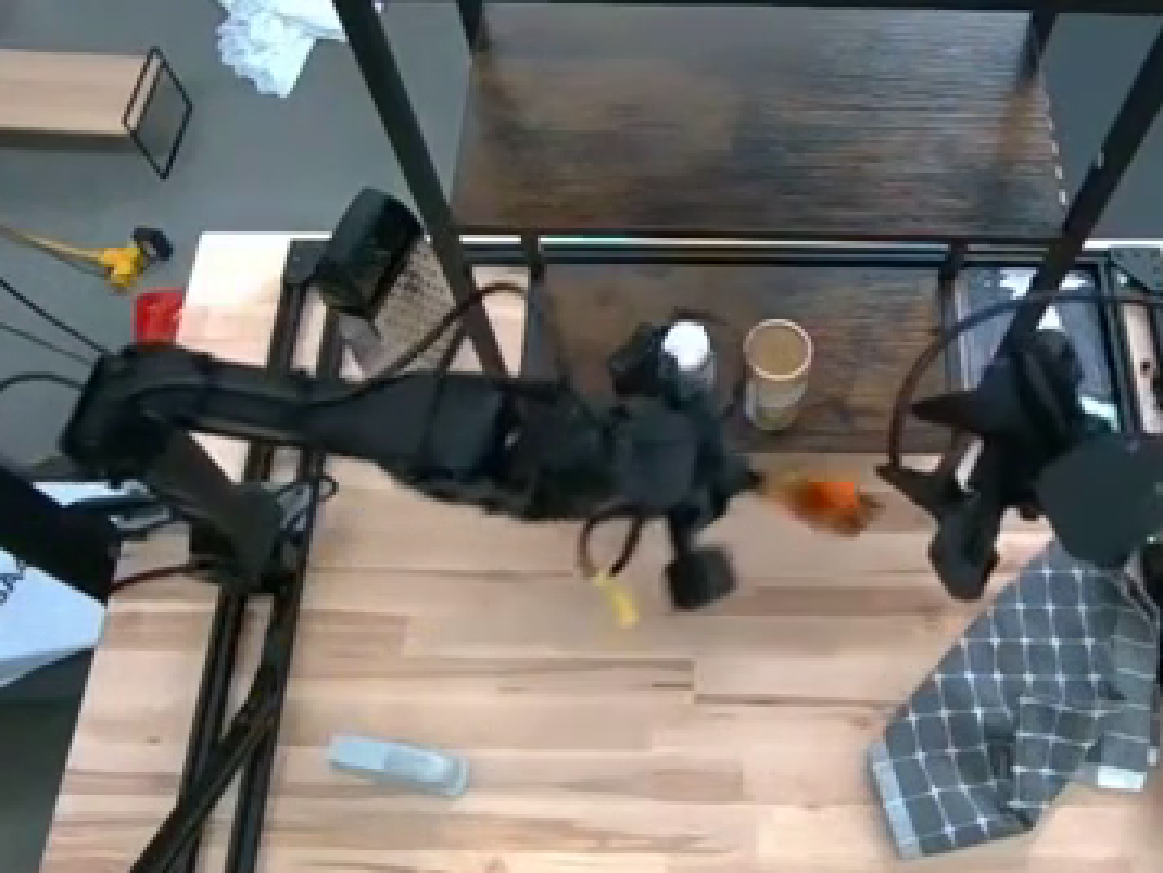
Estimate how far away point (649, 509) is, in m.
0.69
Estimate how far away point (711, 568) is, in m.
0.68
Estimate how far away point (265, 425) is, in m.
0.61
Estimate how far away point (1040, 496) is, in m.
0.61
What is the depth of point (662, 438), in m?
0.60
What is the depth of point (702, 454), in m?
0.66
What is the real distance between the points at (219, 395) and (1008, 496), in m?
0.48
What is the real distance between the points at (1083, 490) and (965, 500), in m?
0.12
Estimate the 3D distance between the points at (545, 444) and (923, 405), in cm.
26.0
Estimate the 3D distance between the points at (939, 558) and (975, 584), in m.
0.03
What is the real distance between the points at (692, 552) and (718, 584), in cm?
2.8
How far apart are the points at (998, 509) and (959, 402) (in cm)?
8.5
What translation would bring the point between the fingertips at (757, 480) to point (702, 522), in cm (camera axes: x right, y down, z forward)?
-4.2, 2.6, -6.2
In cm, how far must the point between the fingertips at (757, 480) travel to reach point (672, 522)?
10.0
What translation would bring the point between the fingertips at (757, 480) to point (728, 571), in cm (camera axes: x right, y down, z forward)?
-2.4, 5.5, -9.7
